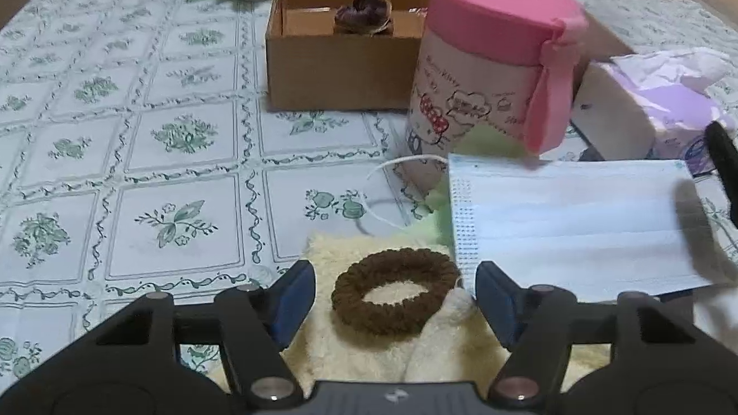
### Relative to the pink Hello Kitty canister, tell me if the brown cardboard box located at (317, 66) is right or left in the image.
left

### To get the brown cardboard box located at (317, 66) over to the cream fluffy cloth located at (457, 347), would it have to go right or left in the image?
right

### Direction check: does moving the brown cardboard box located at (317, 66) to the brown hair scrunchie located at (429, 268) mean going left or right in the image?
right

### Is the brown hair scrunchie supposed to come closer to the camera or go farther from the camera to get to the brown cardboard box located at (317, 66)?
farther

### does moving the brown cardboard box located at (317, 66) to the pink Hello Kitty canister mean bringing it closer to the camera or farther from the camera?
closer

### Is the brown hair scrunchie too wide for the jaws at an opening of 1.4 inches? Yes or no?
Yes

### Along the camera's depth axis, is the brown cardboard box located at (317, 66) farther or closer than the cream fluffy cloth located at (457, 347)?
farther

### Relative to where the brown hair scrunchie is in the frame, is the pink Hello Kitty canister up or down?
up

